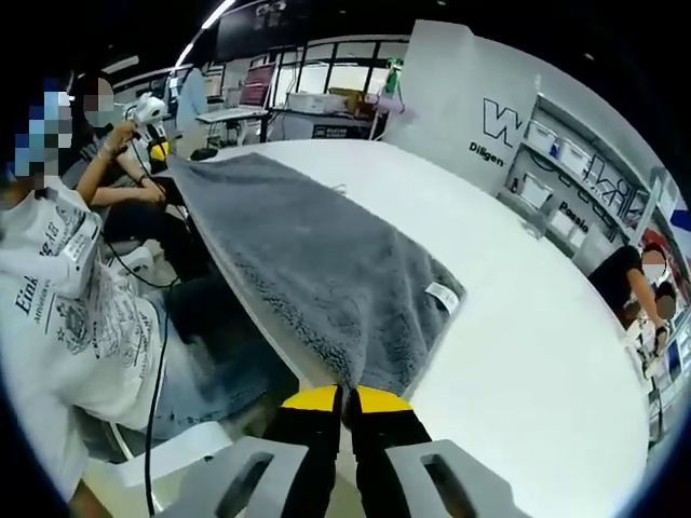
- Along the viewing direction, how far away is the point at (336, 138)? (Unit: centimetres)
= 227.7
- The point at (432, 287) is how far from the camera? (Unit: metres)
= 0.304
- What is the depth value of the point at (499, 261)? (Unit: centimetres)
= 44.2
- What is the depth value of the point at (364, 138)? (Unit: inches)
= 97.3
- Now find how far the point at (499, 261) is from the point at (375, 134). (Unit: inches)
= 105.1
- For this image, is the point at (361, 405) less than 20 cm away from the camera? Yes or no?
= Yes
